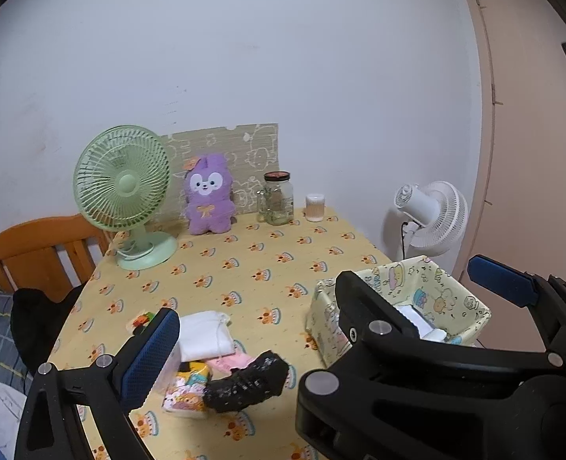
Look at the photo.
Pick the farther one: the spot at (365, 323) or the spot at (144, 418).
The spot at (144, 418)
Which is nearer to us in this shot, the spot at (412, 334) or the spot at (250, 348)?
The spot at (412, 334)
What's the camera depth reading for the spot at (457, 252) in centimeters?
115.2 cm
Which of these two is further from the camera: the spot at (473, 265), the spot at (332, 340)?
The spot at (332, 340)
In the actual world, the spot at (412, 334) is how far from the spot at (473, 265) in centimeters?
11.3 cm
